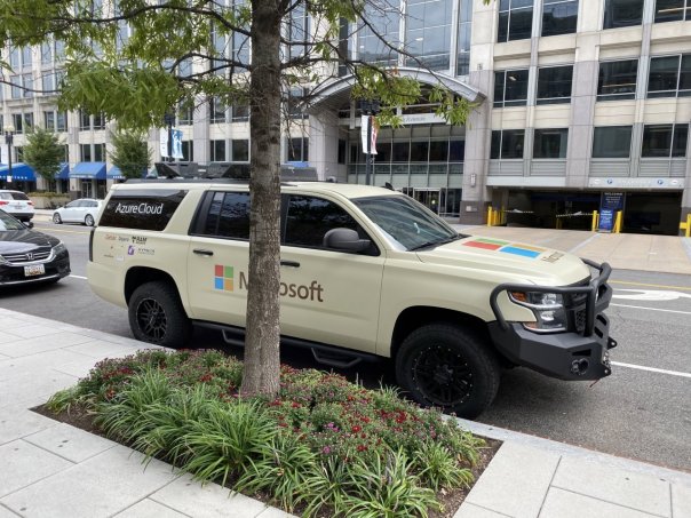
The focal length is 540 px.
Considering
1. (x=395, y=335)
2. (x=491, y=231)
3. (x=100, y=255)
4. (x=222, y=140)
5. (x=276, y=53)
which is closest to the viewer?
(x=276, y=53)

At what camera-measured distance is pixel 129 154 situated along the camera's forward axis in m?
37.5

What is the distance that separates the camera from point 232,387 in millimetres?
4125

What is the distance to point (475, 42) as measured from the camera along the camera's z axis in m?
32.4

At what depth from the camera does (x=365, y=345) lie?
4703 mm

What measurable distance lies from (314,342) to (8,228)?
26.0 feet

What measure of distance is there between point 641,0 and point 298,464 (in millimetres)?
33669

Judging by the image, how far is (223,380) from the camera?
13.5 feet

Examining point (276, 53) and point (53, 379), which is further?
point (53, 379)

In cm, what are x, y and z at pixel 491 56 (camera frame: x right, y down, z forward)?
(871, -1209, 3209)

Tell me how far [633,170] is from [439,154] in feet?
38.4

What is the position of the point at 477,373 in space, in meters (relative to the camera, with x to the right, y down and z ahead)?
(1.02, 0.88, 4.14)

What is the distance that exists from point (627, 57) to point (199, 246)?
30877 millimetres

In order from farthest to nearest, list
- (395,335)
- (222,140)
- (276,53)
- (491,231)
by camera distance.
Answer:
1. (222,140)
2. (491,231)
3. (395,335)
4. (276,53)

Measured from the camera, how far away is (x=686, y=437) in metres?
4.21

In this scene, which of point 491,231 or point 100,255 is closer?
point 100,255

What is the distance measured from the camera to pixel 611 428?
434cm

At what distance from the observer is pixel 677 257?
17328 mm

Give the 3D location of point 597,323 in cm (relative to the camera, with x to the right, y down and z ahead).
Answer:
(214, 54, 457)

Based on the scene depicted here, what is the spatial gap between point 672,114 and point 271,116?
31235 millimetres

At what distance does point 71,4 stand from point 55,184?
56649 millimetres

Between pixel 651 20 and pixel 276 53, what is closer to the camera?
pixel 276 53

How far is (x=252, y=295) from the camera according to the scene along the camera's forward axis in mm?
3775
